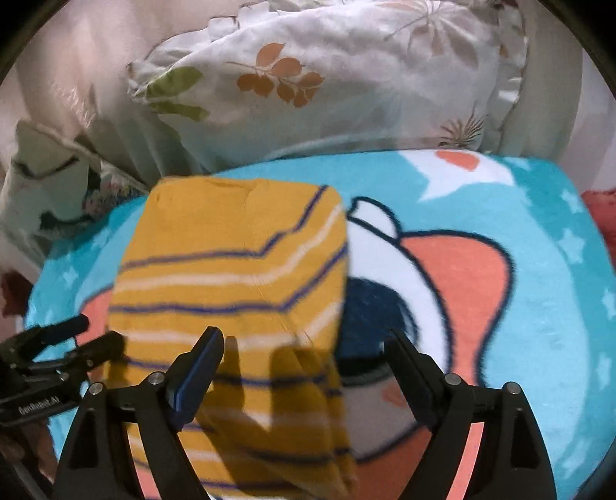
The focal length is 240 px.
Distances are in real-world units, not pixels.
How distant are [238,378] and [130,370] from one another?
0.096 meters

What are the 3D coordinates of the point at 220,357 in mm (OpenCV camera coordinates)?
(-41, 46, 105)

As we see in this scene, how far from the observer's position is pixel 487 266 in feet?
0.530

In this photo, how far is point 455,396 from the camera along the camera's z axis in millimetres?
58

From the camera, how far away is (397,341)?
9.9 centimetres

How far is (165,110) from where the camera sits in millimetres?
202

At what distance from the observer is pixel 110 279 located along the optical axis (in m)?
0.242

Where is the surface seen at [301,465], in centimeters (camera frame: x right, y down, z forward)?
(-0.1, 10.2, 8.8)

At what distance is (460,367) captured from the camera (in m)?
0.132

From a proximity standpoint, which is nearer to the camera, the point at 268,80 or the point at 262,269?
the point at 262,269

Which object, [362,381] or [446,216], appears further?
[446,216]

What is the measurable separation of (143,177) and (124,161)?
0.054 metres

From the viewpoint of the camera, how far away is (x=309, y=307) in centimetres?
13.3

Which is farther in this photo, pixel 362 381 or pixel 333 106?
pixel 333 106

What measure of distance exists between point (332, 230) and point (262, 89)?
0.163 m

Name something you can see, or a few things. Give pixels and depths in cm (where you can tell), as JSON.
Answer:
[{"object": "leaf-print pillow", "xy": [327, 85], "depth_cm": 18.3}, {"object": "folded yellow striped garment", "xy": [231, 292], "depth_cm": 13.7}, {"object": "turquoise cartoon blanket", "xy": [539, 289]}]

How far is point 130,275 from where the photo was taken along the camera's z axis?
163mm

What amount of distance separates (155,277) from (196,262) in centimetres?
3.9
